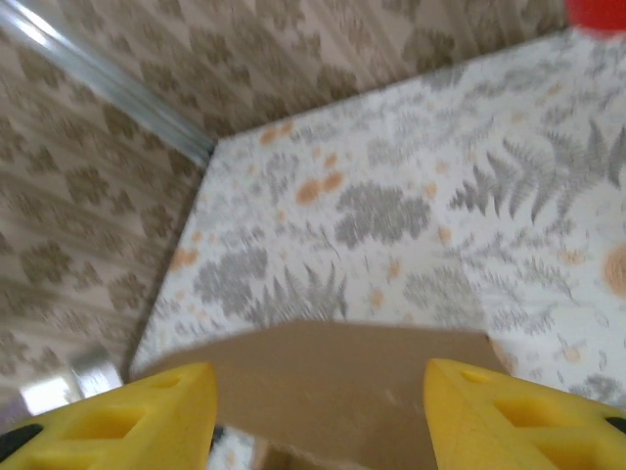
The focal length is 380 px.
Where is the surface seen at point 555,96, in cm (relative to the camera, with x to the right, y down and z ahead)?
(23.8, -13.7, 37.5)

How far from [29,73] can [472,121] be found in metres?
0.65

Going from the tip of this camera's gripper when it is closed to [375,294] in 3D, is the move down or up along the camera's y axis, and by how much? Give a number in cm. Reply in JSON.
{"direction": "down", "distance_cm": 2.7}

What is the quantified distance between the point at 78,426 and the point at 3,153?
657 millimetres

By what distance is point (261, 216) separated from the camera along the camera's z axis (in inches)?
22.51

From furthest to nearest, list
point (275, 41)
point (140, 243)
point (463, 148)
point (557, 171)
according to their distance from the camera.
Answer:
1. point (140, 243)
2. point (275, 41)
3. point (463, 148)
4. point (557, 171)

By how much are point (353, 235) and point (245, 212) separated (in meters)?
0.22

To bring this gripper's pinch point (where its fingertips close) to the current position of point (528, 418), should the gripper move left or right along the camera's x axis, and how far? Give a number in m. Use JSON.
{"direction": "right", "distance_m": 0.040}

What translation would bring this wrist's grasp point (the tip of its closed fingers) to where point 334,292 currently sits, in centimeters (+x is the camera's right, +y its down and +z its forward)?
(1.9, 2.9, 33.9)

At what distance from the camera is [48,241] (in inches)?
23.24

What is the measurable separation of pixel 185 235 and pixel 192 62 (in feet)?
0.94

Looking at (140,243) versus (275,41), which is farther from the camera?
(140,243)

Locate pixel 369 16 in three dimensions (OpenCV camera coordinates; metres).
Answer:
(0.064, -0.264, 0.458)

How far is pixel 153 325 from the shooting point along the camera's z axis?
0.62 m

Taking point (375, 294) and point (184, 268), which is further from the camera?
point (184, 268)

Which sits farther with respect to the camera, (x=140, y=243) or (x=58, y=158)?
(x=140, y=243)

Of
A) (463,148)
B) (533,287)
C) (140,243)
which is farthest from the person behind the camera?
(140,243)

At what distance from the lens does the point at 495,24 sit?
429mm

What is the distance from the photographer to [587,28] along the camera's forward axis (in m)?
0.19

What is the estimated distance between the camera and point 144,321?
2.307 feet

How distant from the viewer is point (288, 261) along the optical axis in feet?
1.63

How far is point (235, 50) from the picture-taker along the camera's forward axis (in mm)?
557

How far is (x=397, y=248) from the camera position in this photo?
40.8 cm

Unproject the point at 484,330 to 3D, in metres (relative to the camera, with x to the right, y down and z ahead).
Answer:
(0.142, 0.081, 0.320)

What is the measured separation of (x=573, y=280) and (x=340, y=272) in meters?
0.22

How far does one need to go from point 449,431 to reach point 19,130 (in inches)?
27.92

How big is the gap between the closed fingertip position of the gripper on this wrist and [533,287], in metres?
0.28
